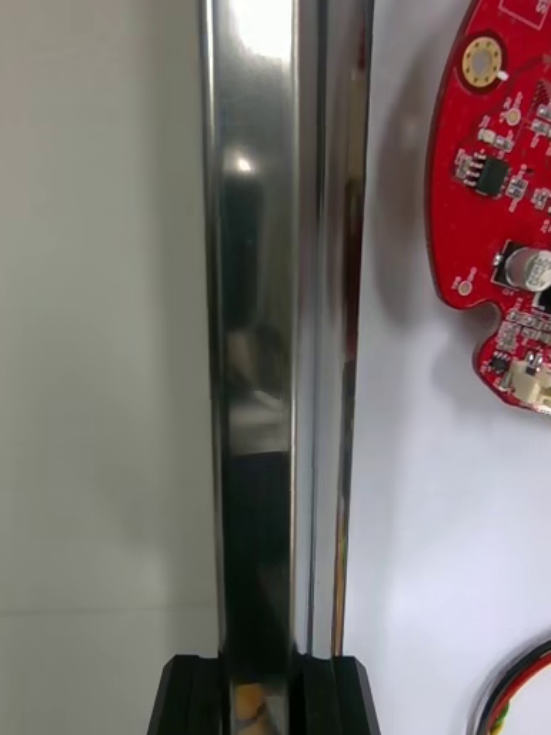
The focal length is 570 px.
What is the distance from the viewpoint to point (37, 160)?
0.102 meters

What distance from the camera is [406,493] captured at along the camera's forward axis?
12.1 cm

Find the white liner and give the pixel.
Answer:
(480, 543)

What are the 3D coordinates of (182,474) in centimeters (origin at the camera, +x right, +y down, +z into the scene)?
(-2.0, 2.3, 11.8)

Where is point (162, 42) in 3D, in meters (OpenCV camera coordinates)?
(-0.020, -0.056, 0.099)

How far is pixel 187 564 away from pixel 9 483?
0.042 metres

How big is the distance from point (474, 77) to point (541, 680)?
13.7cm

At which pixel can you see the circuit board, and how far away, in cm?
(537,184), 10.1 cm

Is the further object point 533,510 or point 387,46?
point 533,510

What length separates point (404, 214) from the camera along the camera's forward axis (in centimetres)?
10.8

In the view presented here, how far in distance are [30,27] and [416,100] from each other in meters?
0.068

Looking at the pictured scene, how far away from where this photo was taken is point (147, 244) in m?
0.106

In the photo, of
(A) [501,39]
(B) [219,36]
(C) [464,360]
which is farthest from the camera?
(C) [464,360]

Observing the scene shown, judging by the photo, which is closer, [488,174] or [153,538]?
[488,174]

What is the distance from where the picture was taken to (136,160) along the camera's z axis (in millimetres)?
103

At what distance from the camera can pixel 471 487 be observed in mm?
121

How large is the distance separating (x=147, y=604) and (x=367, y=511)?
54 mm

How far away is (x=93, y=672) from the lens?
0.424 feet

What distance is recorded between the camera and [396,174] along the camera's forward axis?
106mm

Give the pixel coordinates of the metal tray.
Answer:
(259,230)
